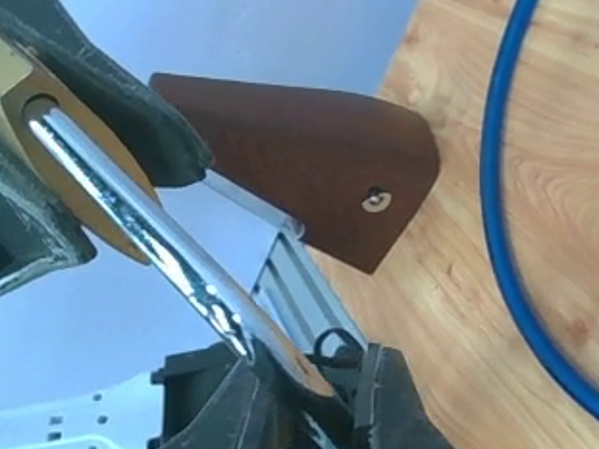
Along the viewing direction, how far away is point [328, 332]?
Options: 111.5 cm | 60.1 cm
60.1 cm
Tell me the distance between point [18, 157] and point [368, 318].
Options: 23.0 cm | 32.6 cm | 46.4 cm | 65.9 cm
46.4 cm
How far away from the viewer does point [505, 440] sit?
Options: 44.1 cm | 13.0 cm | 24.0 cm
44.1 cm
Which is the more distant of point [26, 255] and point [393, 118]?
Options: point [26, 255] | point [393, 118]
point [393, 118]
Check whether the distance from the camera to point [18, 157] is below 40 cm.
Options: No | Yes
Yes
